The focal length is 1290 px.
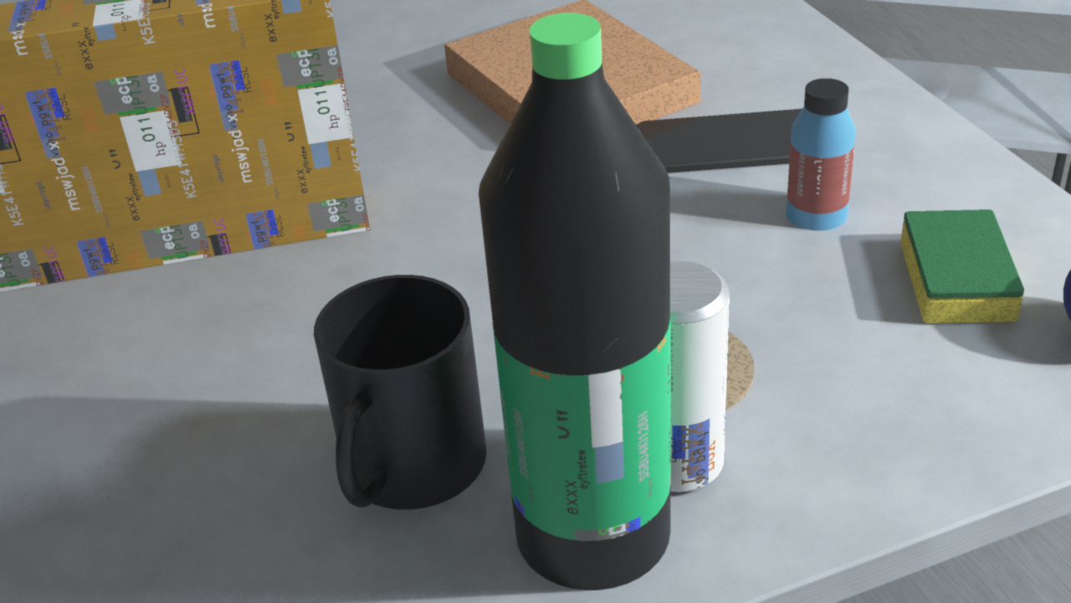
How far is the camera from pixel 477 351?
868mm

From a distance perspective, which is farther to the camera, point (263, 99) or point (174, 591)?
point (263, 99)

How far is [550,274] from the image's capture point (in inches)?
22.54

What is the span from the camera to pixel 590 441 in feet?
2.077

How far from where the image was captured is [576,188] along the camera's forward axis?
21.86 inches

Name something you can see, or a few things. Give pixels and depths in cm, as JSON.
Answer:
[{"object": "mug", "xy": [405, 406], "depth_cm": 70.8}, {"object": "sponge", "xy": [960, 267], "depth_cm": 86.0}]

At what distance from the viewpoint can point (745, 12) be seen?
1.241m

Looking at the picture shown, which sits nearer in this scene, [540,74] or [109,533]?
[540,74]

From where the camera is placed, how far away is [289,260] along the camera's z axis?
0.966 m

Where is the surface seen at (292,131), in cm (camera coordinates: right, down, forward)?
(-17.4, -12.2, 92.5)

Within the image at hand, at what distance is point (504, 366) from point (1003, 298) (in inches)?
15.11

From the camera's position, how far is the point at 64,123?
887 mm

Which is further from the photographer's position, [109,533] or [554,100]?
[109,533]

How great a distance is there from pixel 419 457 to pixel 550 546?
9.5 centimetres

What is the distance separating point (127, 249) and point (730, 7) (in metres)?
0.623

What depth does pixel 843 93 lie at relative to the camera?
2.942 ft

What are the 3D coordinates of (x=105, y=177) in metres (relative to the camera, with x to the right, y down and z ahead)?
(-0.306, -0.088, 0.918)

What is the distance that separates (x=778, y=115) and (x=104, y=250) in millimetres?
544
